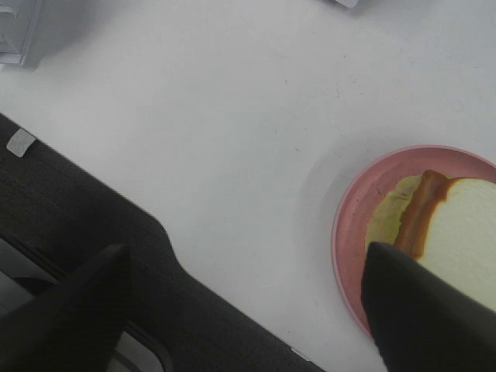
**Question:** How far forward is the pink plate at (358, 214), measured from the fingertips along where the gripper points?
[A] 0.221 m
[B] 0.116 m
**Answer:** [A] 0.221 m

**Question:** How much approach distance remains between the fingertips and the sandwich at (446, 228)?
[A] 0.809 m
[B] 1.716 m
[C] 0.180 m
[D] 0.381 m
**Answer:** [C] 0.180 m

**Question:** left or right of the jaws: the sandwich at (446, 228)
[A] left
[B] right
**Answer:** [B] right

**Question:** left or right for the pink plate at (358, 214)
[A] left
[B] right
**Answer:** [B] right

